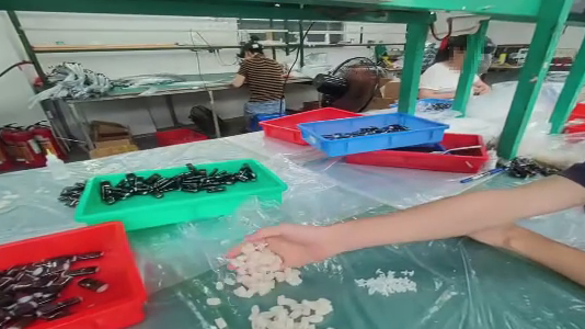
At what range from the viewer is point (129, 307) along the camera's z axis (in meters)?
0.398

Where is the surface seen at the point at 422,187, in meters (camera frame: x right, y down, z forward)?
(0.306, 0.072, 0.784)

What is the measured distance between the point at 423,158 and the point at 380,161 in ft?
0.345

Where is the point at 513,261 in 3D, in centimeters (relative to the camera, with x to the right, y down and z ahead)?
(33.7, 19.6, 48.9)

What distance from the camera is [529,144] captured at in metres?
0.974

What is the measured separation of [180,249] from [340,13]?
0.689 metres

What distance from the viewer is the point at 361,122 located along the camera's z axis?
109.7cm

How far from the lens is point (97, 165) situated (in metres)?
0.988

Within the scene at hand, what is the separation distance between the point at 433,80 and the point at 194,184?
1.833 metres

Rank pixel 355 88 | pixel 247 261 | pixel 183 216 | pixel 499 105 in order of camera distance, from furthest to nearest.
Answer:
1. pixel 355 88
2. pixel 499 105
3. pixel 183 216
4. pixel 247 261

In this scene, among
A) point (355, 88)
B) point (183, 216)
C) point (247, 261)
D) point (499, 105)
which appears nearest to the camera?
point (247, 261)

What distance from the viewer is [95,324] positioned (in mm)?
379

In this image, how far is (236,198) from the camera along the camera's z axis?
2.191 ft

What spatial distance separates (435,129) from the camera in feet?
2.957

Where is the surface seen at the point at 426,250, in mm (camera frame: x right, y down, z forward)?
(221, 187, 535)

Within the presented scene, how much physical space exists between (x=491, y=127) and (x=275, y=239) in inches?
36.81

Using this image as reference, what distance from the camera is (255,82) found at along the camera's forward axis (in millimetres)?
2855

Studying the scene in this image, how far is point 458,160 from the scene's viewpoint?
84.9cm

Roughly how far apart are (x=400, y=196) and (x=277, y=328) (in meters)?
0.477

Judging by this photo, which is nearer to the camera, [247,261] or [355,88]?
[247,261]

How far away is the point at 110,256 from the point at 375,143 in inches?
25.85
